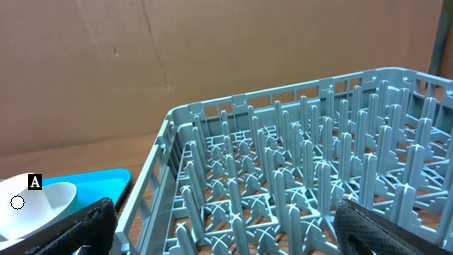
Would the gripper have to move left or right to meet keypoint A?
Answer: Keypoint A is positioned to the gripper's left.
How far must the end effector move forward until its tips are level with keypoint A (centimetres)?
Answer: Along the gripper's pointing direction, keypoint A lies ahead of the fingertips by 16.8 cm.
